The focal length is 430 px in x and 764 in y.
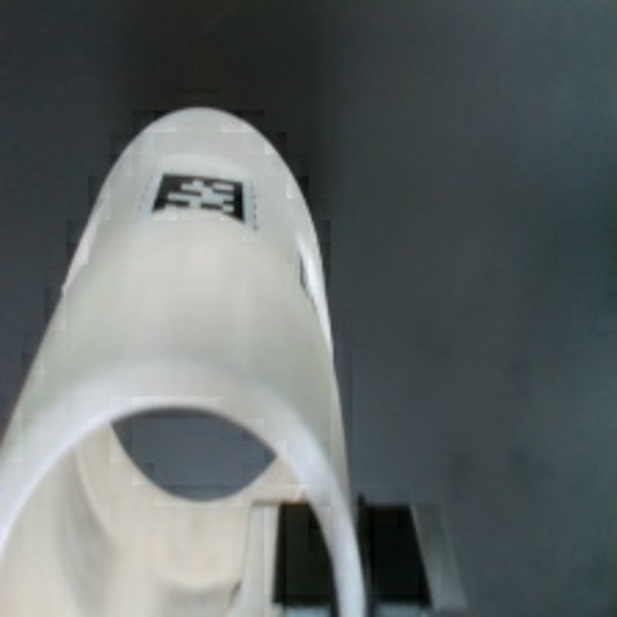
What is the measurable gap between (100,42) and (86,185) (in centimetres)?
3.5

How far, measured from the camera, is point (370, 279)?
204 millimetres

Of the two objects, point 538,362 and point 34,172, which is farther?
point 538,362

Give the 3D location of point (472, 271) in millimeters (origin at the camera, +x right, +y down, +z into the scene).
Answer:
(76, -9, 207)

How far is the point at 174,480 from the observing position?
0.21 m

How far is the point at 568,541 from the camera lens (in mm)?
233

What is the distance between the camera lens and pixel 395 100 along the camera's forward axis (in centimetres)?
19.2

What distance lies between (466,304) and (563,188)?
0.173ft

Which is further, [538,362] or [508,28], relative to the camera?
[538,362]

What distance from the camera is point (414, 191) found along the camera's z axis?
0.653ft

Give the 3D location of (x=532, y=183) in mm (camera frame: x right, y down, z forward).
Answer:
(102, -31, 202)

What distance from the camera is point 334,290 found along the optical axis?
20.4cm

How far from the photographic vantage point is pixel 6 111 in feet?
0.60

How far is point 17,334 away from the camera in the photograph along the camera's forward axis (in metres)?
0.20

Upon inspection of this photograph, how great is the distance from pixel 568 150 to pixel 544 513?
10.6 cm

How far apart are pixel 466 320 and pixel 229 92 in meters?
0.13
